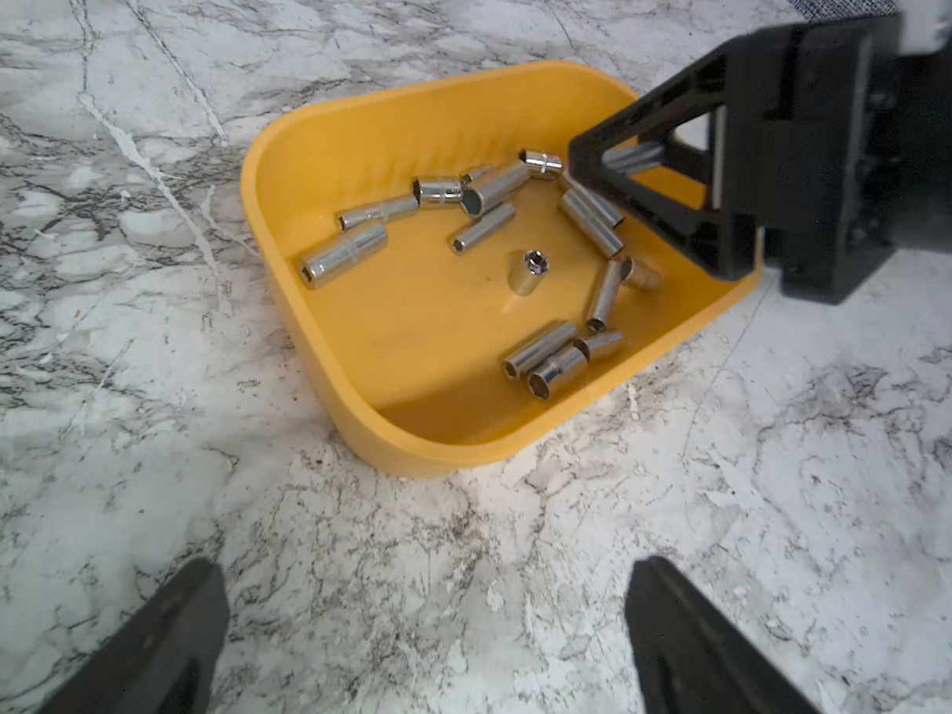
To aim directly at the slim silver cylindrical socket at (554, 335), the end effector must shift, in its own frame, down.
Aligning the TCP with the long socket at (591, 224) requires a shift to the right.
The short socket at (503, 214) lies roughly 22.5 cm from the fingertips.
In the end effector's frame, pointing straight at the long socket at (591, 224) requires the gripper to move down.
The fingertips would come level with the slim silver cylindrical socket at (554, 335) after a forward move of 16.4 cm.
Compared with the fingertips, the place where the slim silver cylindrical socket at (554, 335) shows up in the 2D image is higher.
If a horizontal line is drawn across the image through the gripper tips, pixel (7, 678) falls below it.
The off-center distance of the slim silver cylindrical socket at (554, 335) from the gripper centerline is 7.0 cm to the right.
